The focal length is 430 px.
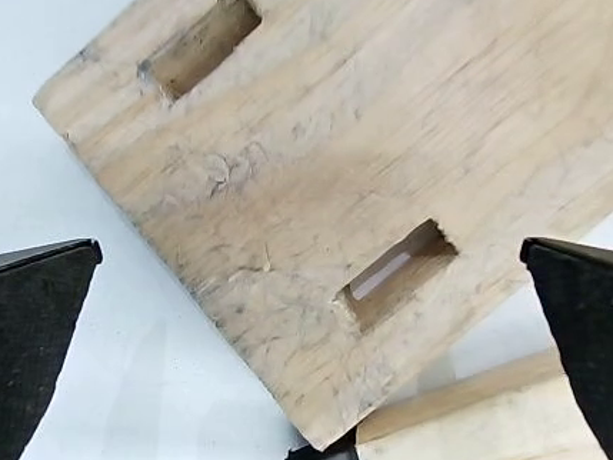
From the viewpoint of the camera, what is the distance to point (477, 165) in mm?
114

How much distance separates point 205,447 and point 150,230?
75 millimetres

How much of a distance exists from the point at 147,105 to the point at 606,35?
12.4 centimetres

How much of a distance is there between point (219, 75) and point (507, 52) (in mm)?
77

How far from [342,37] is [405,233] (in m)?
0.055

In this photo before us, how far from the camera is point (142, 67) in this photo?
0.121 meters

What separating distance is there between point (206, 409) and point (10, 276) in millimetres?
87

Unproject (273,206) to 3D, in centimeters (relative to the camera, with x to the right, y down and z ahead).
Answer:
(-0.9, -0.6, 11.5)

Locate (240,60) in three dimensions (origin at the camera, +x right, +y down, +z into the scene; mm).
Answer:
(-18, -46, 117)

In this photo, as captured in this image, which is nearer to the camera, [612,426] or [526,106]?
[612,426]

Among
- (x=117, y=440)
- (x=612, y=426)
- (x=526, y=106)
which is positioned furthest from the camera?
(x=117, y=440)

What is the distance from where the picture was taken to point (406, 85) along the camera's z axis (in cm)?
11.4

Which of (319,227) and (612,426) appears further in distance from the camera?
(319,227)

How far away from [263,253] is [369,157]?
3.8 centimetres

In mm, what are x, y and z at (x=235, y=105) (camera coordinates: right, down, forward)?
(-19, -34, 117)

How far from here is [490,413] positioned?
0.121 metres

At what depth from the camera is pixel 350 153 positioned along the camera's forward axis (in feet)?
0.375

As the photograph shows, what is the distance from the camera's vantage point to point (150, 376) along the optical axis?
0.144m

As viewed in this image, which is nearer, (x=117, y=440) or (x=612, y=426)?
(x=612, y=426)

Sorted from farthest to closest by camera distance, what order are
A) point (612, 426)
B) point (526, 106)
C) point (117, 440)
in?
point (117, 440) > point (526, 106) > point (612, 426)

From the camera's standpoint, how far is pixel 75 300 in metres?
0.091

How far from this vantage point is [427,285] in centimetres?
11.5

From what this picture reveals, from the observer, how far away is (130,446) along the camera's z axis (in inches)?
5.70
